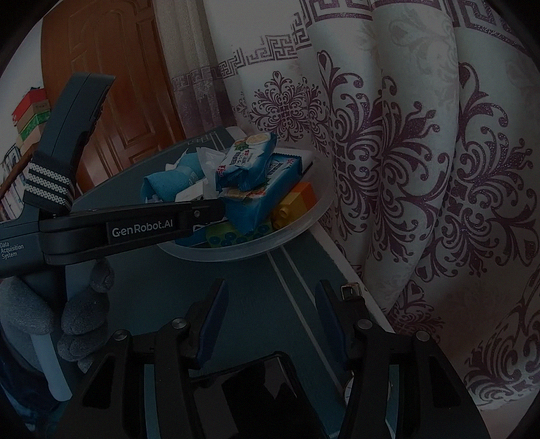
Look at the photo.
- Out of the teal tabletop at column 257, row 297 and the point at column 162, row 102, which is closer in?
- the teal tabletop at column 257, row 297
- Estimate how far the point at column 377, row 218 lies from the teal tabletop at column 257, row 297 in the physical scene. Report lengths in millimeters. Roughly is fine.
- about 109 mm
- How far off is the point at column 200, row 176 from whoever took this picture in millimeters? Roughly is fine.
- about 233 mm
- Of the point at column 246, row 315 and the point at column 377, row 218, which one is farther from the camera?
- the point at column 246, row 315
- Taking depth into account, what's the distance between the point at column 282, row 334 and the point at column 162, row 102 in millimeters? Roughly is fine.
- about 1125 mm
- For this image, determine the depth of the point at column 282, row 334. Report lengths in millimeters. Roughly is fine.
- about 136 mm
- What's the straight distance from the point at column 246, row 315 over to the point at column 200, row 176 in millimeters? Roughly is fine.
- about 167 mm
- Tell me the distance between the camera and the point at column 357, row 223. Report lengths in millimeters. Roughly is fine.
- about 151 mm
